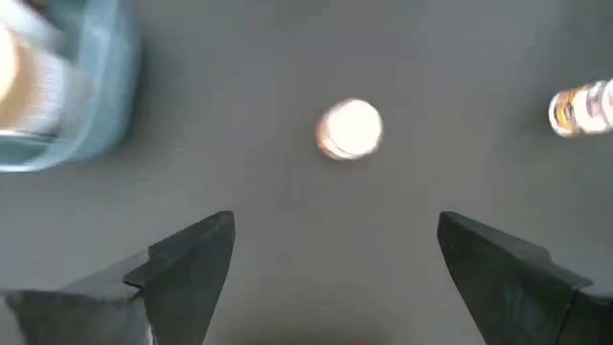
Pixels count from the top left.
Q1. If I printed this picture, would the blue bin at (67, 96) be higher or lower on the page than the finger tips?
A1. higher

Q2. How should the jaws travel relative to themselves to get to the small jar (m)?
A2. right: 0.02 m / up: 0.01 m / forward: 0.12 m

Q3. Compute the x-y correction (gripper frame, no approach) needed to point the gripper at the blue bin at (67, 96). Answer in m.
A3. left: 0.16 m / up: 0.04 m

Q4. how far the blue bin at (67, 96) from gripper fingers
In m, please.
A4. 0.19 m

